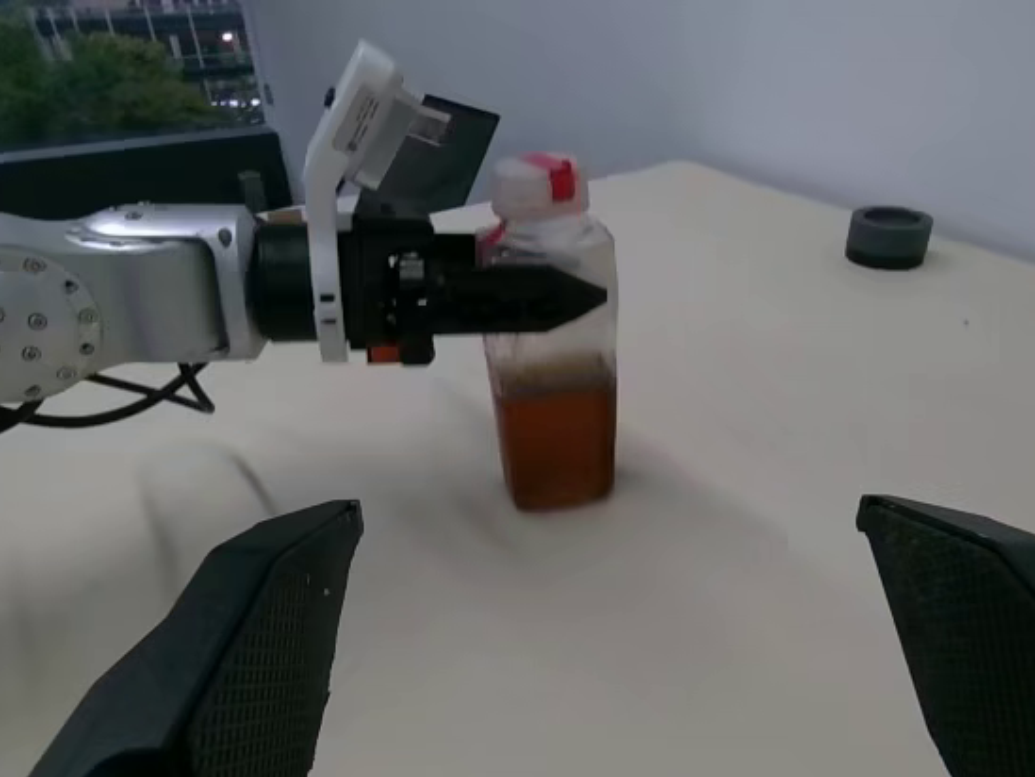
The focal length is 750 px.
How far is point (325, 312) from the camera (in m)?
0.30
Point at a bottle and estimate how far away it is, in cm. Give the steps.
Position in the image: (553, 378)
Endpoints: (544, 154), (557, 507)
Apparent size = √((557 − 544)² + (507 − 154)²) = 353 px
True size ≈ 16.4 cm
Depth = focal length × true size / apparent size = 750 × 16.4 / 353 = 34.8 cm
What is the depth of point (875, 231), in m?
0.61
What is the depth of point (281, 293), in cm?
30.4
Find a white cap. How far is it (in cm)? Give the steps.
Position in the image: (540, 187)
Endpoints: (495, 189), (587, 181)
Apparent size = √((587 − 495)² + (189 − 181)²) = 92 px
True size ≈ 4.0 cm
Depth = focal length × true size / apparent size = 750 × 4.0 / 92 = 32.6 cm
